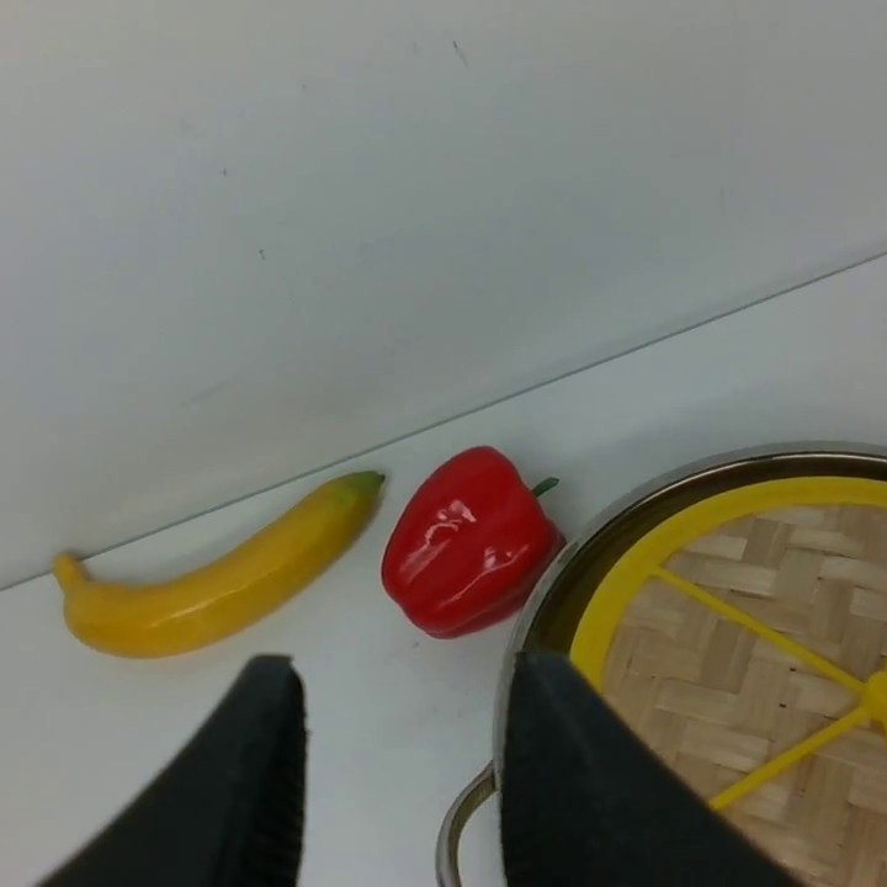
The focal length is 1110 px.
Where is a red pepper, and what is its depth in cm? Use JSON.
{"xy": [476, 537], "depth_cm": 52.5}
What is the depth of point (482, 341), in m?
0.604
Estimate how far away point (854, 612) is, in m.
0.431
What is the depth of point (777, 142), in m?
0.555
